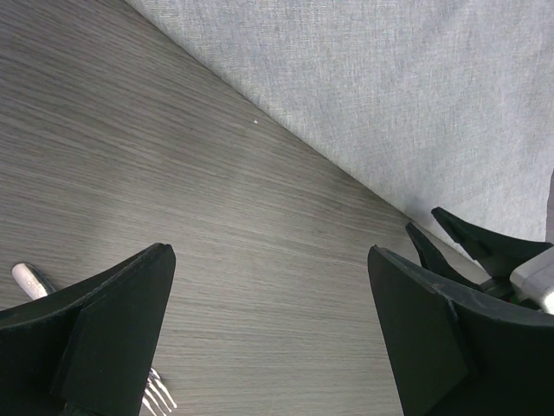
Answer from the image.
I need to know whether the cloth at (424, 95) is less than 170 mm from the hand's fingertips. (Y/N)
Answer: N
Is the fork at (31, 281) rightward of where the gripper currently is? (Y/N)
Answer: N
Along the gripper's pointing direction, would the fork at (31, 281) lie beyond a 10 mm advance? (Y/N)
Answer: Y
